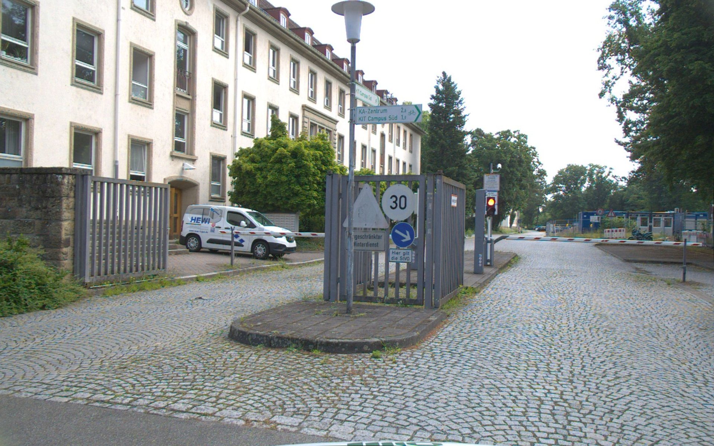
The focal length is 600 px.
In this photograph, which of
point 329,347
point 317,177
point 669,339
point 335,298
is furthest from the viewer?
point 317,177

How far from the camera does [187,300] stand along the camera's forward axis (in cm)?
1148

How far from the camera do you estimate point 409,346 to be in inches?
281

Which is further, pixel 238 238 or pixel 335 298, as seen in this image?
pixel 238 238

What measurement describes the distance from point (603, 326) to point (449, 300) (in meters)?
2.60

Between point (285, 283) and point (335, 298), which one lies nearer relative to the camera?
point (335, 298)

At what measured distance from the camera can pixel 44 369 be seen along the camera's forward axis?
20.5 feet

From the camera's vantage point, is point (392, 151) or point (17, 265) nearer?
point (17, 265)

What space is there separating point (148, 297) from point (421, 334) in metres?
6.99

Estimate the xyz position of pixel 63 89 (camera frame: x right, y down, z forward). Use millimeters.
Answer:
(-10251, -4252, 20588)

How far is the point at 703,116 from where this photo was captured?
25.3 metres

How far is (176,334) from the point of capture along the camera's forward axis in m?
7.85

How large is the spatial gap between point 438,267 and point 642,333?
10.5 ft

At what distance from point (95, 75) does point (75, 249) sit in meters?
12.0

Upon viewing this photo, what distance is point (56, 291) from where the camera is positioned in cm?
1107

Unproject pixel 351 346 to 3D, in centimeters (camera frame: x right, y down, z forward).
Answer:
(-12, 136, 674)

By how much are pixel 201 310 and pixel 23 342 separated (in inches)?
118

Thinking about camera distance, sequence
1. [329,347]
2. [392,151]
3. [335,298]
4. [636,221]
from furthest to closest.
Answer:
1. [636,221]
2. [392,151]
3. [335,298]
4. [329,347]

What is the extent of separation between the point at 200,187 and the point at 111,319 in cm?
1977

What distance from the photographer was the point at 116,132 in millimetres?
22883

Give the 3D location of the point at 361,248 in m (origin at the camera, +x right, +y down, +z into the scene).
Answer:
(-0.02, 0.49, 10.35)

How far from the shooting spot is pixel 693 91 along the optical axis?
29591 mm

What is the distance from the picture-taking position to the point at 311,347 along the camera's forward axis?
22.3 feet
